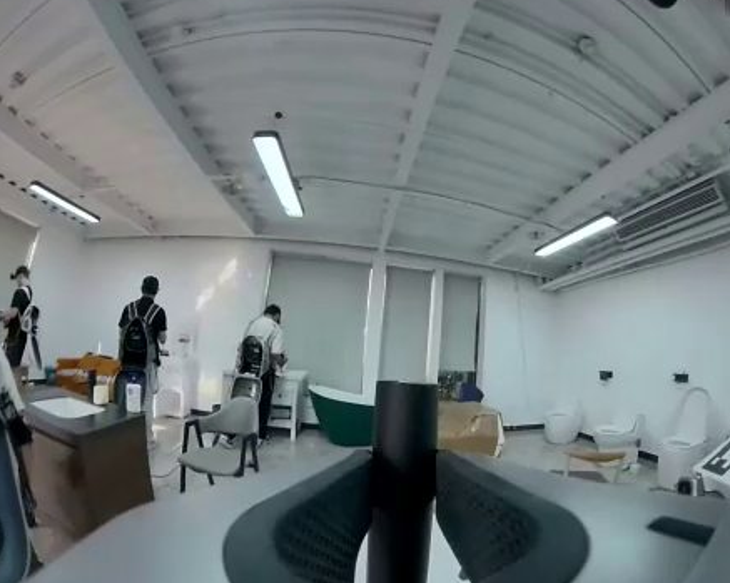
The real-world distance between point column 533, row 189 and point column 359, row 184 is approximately 1.79 metres.
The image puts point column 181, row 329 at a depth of 3.48 metres.
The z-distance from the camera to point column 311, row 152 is 2.31 metres.
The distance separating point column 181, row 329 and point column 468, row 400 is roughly 4.51 metres.
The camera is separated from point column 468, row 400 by 3.39 metres.
